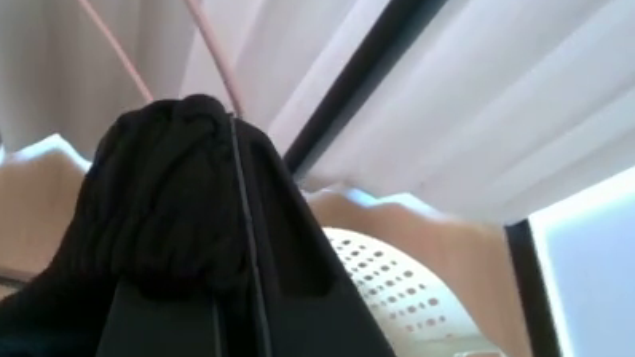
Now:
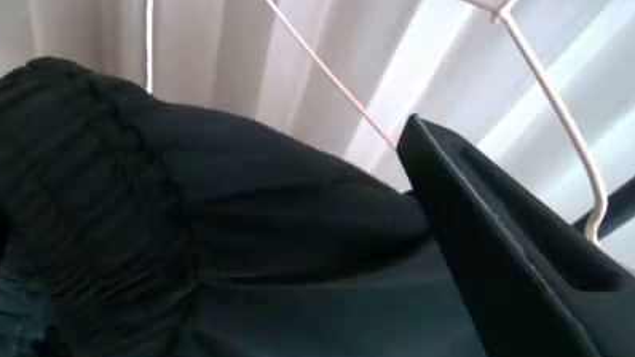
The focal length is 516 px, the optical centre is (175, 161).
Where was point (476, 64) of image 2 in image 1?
out of view
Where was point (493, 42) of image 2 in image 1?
out of view
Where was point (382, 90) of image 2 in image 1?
out of view
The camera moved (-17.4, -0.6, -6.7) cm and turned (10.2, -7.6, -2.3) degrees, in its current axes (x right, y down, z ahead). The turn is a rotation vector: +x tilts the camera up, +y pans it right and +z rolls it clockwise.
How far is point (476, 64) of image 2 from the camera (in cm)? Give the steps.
Same point in image 1: out of view, so can't triangulate
Estimated depth: about 86.5 cm
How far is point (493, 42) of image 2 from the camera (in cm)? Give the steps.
Same point in image 1: out of view, so can't triangulate
Estimated depth: about 82.3 cm
